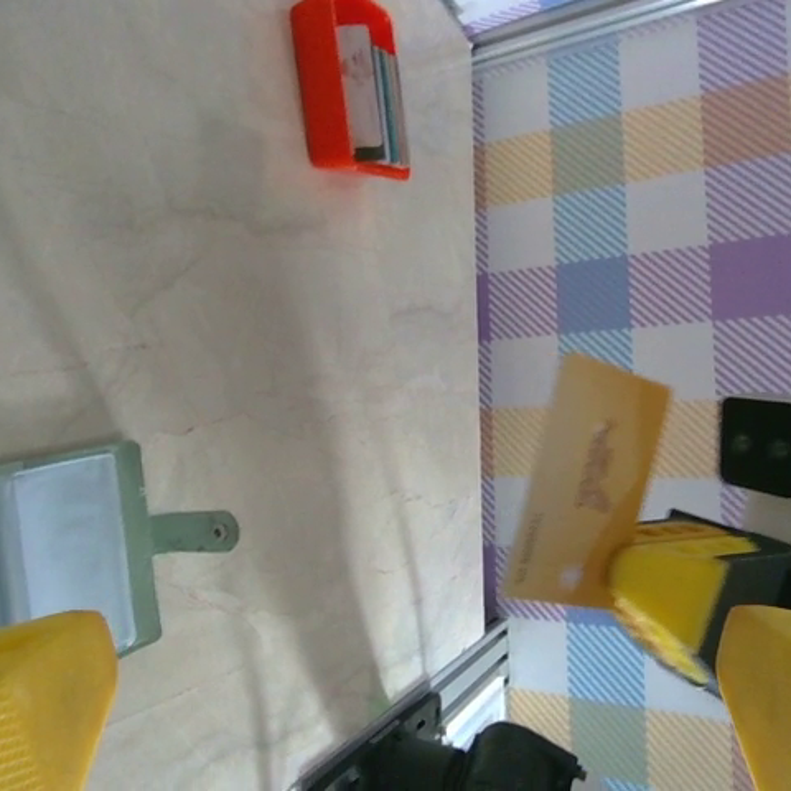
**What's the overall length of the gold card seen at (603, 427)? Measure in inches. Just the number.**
3.3

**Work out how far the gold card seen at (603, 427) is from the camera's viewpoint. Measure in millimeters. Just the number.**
224

